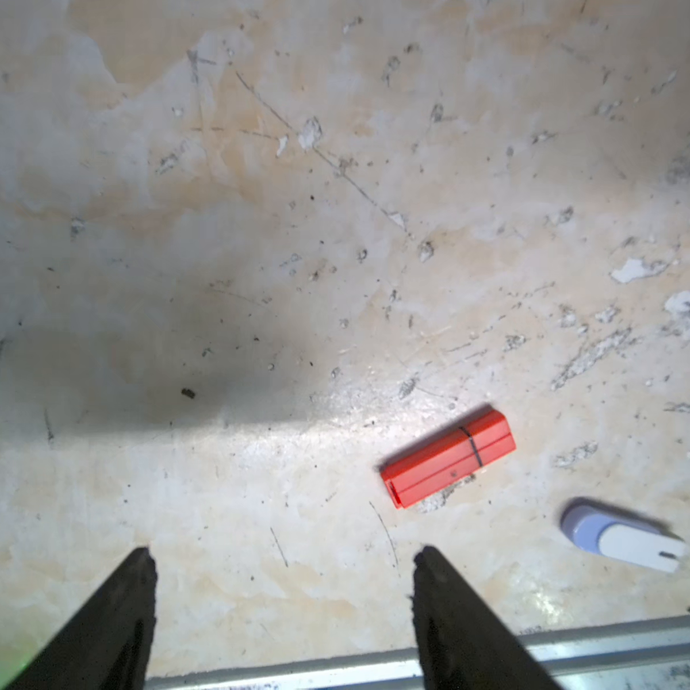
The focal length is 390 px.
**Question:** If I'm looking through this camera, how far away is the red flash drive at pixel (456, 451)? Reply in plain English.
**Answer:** The red flash drive at pixel (456, 451) is at a depth of 6.2 inches.

